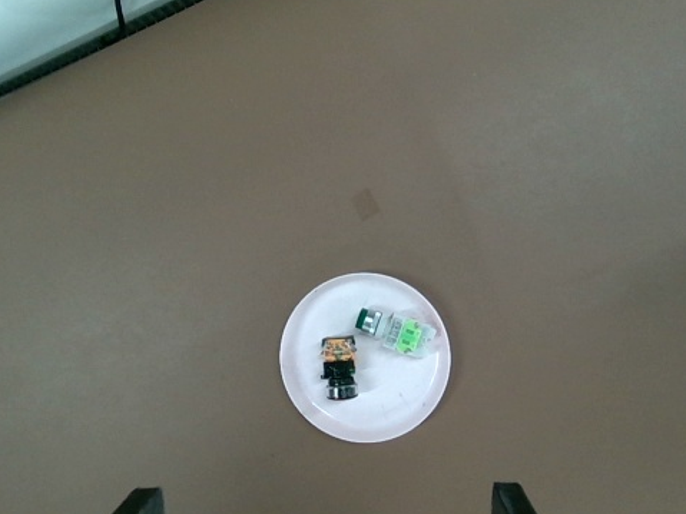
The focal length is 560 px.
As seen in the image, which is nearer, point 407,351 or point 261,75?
point 407,351

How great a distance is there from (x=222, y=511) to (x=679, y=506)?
49.8 centimetres

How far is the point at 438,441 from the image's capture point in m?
0.589

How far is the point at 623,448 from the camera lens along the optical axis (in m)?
0.566

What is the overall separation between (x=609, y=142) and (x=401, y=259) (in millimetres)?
251

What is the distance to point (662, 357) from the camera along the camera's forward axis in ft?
1.852

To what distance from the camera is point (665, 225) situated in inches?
22.37

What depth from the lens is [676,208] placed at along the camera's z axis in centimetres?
56.8

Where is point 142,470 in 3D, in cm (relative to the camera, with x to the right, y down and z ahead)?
(-22.8, 24.4, 62.7)

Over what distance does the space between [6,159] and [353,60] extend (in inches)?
16.21

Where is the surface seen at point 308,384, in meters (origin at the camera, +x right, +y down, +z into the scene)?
(-0.037, 0.140, 0.603)

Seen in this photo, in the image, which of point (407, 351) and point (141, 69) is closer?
point (407, 351)

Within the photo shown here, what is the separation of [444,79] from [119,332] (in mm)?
457

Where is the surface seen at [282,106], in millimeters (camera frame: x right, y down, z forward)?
(-65, -164, 620)

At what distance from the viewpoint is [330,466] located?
0.603 m

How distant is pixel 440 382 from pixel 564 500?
0.187 metres

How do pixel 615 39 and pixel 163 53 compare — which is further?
pixel 163 53

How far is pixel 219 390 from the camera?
2.034 ft

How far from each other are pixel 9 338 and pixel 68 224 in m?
0.151

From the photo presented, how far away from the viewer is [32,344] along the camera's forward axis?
2.118 ft

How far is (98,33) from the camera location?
661 mm
